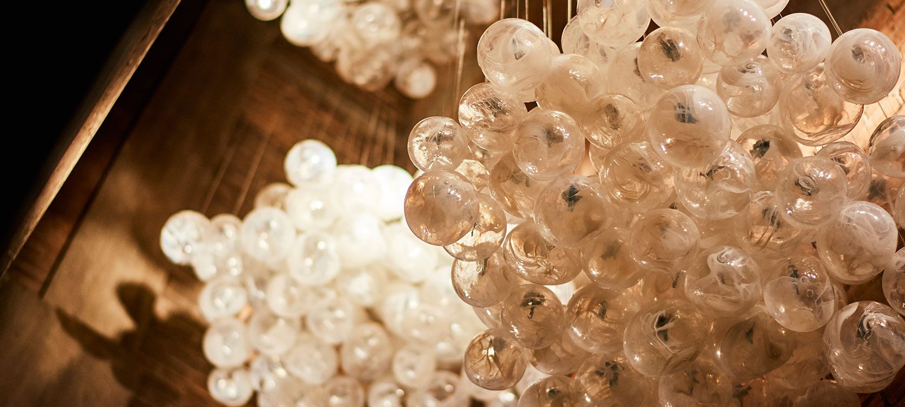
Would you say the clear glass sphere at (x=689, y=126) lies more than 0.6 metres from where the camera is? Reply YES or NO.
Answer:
YES.
